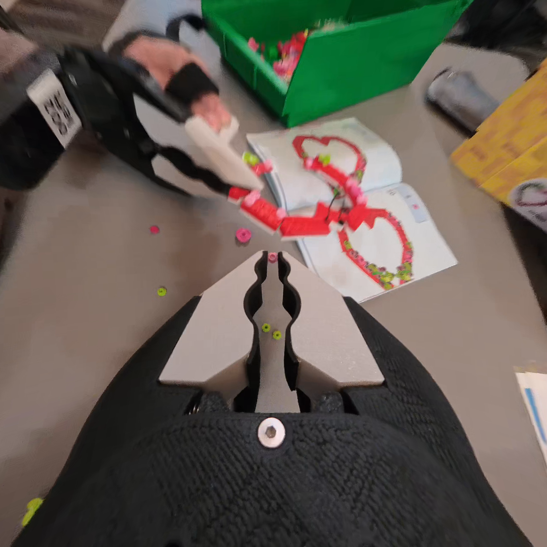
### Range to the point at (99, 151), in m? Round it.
0.27

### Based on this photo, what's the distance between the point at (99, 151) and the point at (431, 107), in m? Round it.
0.49

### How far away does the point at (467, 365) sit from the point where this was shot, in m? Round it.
0.22

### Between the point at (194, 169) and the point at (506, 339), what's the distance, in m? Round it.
0.35

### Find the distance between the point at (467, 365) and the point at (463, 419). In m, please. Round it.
0.05

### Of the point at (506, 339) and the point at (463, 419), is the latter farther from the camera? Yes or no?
No.

